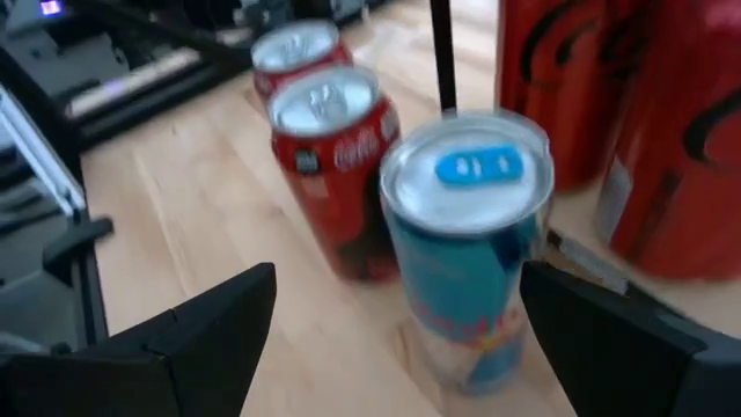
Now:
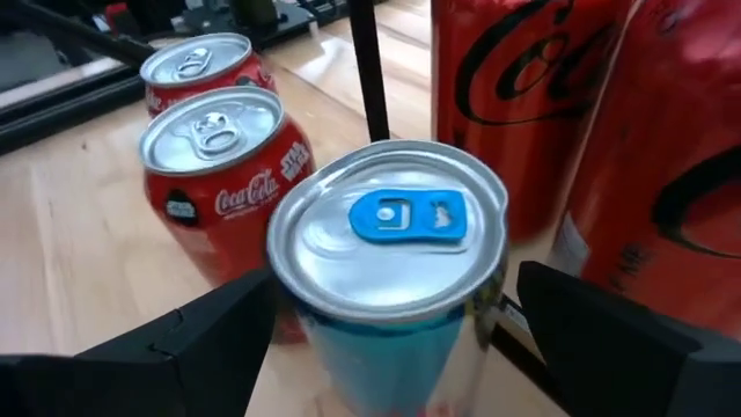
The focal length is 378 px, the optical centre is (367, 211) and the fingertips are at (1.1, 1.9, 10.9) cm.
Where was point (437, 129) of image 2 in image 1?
[500, 95]
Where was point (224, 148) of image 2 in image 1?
[337, 115]
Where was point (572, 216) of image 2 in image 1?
[619, 156]
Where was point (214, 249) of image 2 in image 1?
[328, 194]
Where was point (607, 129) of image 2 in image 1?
[648, 81]
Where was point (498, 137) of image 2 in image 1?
[555, 97]
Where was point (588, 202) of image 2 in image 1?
[633, 142]
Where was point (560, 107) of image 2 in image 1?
[609, 70]
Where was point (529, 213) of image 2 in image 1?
[582, 163]
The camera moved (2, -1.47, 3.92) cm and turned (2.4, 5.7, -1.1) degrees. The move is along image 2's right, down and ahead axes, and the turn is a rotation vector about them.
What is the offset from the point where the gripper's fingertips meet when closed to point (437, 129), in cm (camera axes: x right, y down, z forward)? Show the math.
In image 1: (500, 95)
Lens distortion: small, but the point shifts too little to triangulate reliably
Estimated depth ≈ 15.7 cm
Right of the camera = (x - centre x) · depth / focal length = (437 - 367) · 15.7 / 378 = 2.9 cm
Down from the camera = (y - centre y) · depth / focal length = (129 - 211) · 15.7 / 378 = -3.4 cm
Offset = (right, down, depth) - fingertips = (2.9, -3.4, 15.7) - (1.1, 1.9, 10.9) = (1.8, -5.3, 4.8) cm
If I closed now, would that point be between the fingertips? no
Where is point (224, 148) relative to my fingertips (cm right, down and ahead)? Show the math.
In image 1: (337, 115)
Lens distortion: small
Without the rotation = (337, 115) rotated by (-2.4, -5.7, 1.1) degrees = (301, 130)
Shift in x = 301 - 224 = 77 px
Pixels from centre = 301 - 367 = -66 px
Depth = (focal length · move right - pixels from centre · move ahead) / shift = (378 · 2 - (-66) · 3.92) / 77 = (756 - (-258.72)) / 77 = 1014.72 / 77 = 13.2 cm
Right of the camera = (x - centre x) · depth / focal length = (224 - 367) · 13.2 / 378 = -5.0 cm
Down from the camera = (y - centre y) · depth / focal length = (148 - 211) · 13.2 / 378 = -2.2 cm
Offset = (right, down, depth) - fingertips = (-5.0, -2.2, 13.2) - (1.1, 1.9, 10.9) = (-6.1, -4.1, 2.3) cm
If I closed now, would that point be between the fingertips? no
